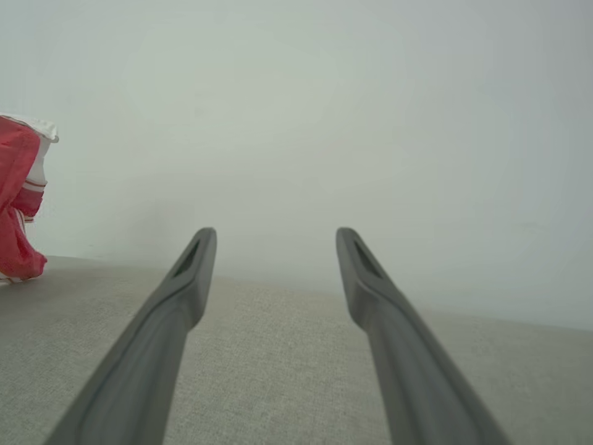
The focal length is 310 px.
Operator: Where along the depth axis is the spot at pixel column 479, row 347, counting from the camera?
Robot: It's 12.6 inches away.
Operator: Which of the spot at pixel column 303, row 238 and the spot at pixel column 357, row 293 is the camera farther from?
Robot: The spot at pixel column 303, row 238, I'd say.
Operator: Along the viewing direction, how far away is the spot at pixel column 559, row 225?
Robot: The camera is 18.6 inches from the spot at pixel column 559, row 225.
Operator: How far are the spot at pixel column 357, row 293 and the spot at pixel column 479, row 347 from each other?
Robot: approx 12.3 inches
